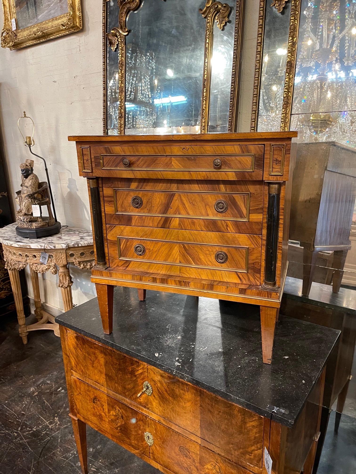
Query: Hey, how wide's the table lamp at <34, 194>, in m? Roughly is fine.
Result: 0.19 m.
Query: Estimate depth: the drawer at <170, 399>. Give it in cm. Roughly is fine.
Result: 128 cm.
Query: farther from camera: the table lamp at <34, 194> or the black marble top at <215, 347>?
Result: The table lamp.
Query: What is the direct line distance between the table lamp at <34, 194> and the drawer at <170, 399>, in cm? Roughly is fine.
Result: 144 cm.
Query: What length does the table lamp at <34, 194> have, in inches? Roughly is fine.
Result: 27 in.
